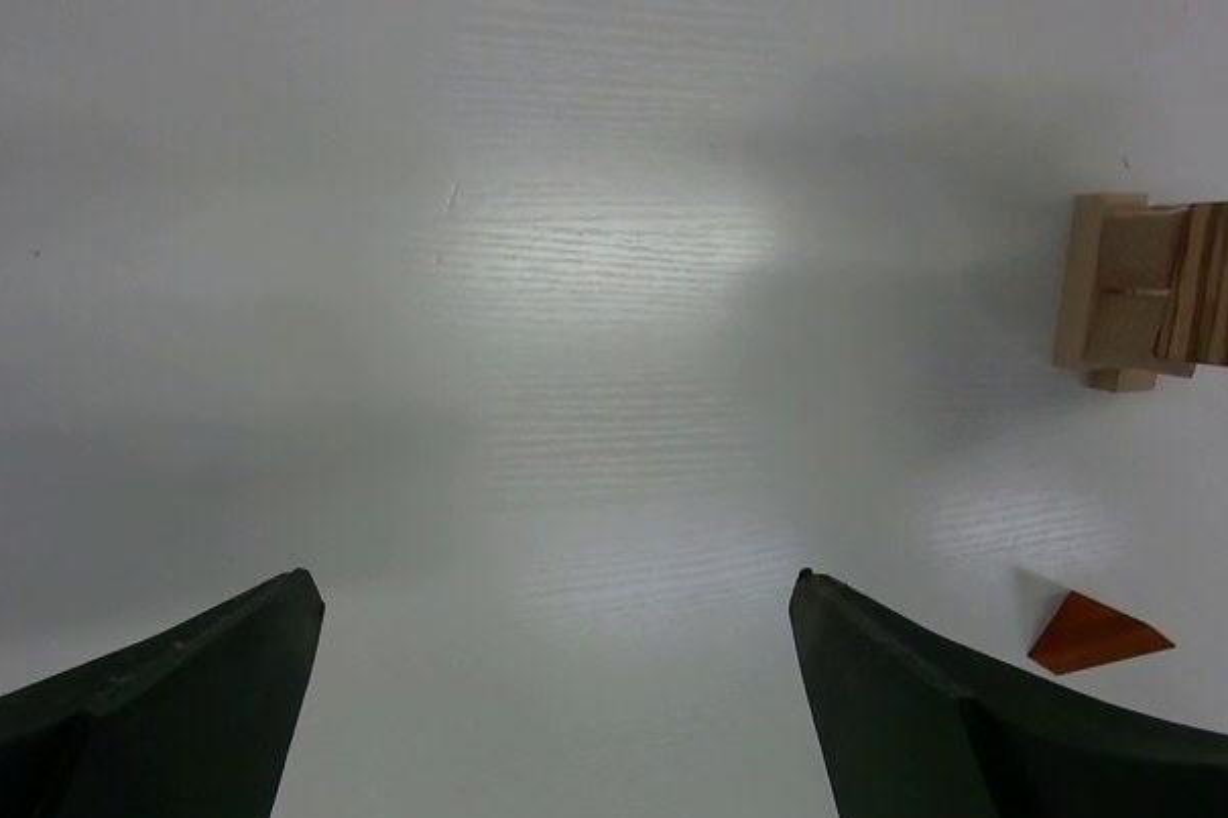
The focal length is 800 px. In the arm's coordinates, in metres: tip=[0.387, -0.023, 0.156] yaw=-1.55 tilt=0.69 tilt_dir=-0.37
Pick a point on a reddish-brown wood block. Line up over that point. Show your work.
Reddish-brown wood block: pixel (1088, 635)
Going straight down, the gripper lands at: (443, 448)
Error right in the picture ≈ 0.314 m
Error up in the picture ≈ -0.114 m
Picture right, in the arm's axes = (cos(yaw), sin(yaw)) = (cos(-1.55), sin(-1.55)) = (0.021, -1.000)
Picture up, in the arm's axes = (-sin(yaw), cos(yaw)) = (1.000, 0.021)
Move = error right × picture right + error up × picture up = 0.314 × (0.021, -1.000) + (-0.114) × (1.000, 0.021) = (-0.107, -0.316) m
Target = tip + move = (0.387, -0.023) + (-0.107, -0.316) = (0.280, -0.339) m
Distance to move = √((-0.107)² + (-0.316)²) = 0.334 m
Lined up to begin with (within 0.02 m)? 0.334 ≥ 0.02, so no
